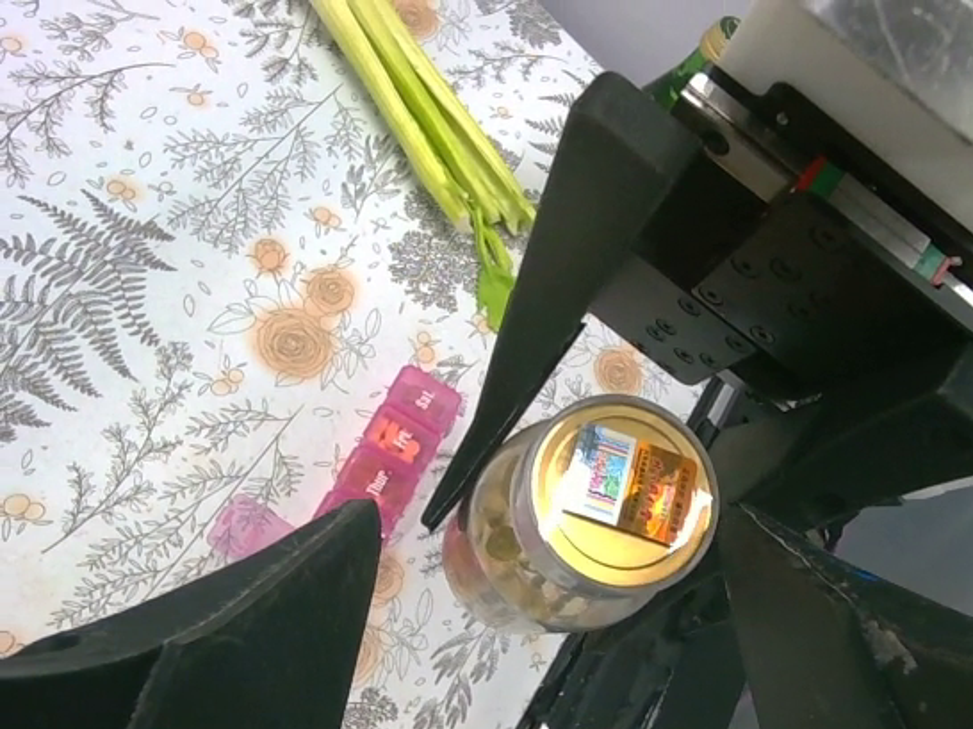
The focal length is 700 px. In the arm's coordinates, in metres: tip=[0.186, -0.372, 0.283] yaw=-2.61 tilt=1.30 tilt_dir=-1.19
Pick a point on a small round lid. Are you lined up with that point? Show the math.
Small round lid: pixel (624, 485)
Going straight down, the gripper lands at: (549, 518)
Error right in the picture ≈ 0.005 m
Error up in the picture ≈ 0.002 m
Picture right, in the arm's axes = (cos(yaw), sin(yaw)) = (cos(-2.61), sin(-2.61)) = (-0.862, -0.507)
Picture up, in the arm's axes = (-sin(yaw), cos(yaw)) = (0.507, -0.862)
Move = error right · picture right + error up · picture up = 0.005 · (-0.862, -0.507) + 0.002 · (0.507, -0.862) = (-0.003, -0.004) m
Target = tip + move = (0.186, -0.372) + (-0.003, -0.004) = (0.183, -0.376) m
Distance to move = √((-0.003)² + (-0.004)²) = 0.005 m
Lined up (within 0.02 m)? 0.005 < 0.02, so yes
